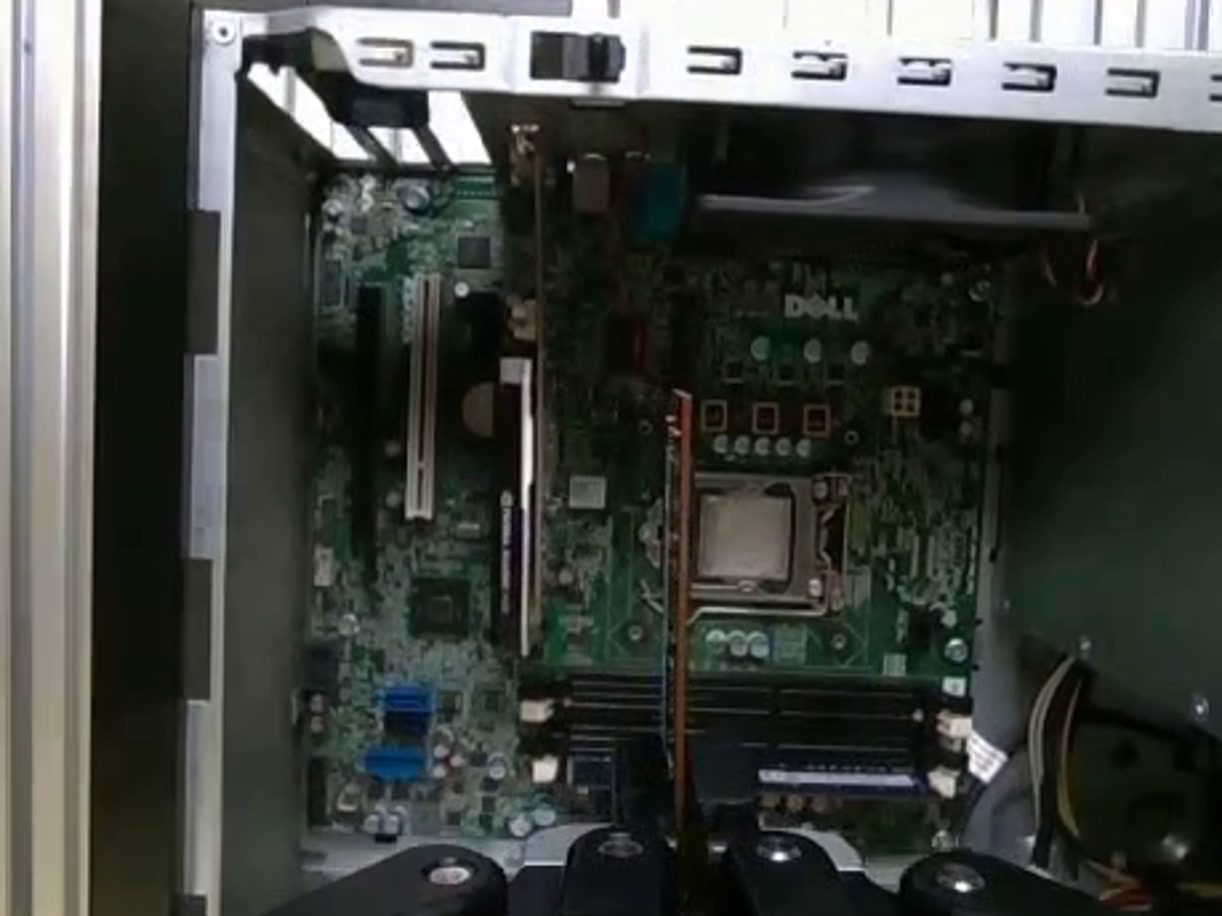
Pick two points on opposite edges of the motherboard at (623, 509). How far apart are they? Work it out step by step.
True size ≈ 24.1 cm
Endpoints: (314, 498), (977, 523)
Apparent size = √((977 - 314)² + (523 - 498)²) = 663 px
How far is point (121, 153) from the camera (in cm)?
22.1
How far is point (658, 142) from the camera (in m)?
0.29
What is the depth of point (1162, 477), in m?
0.28
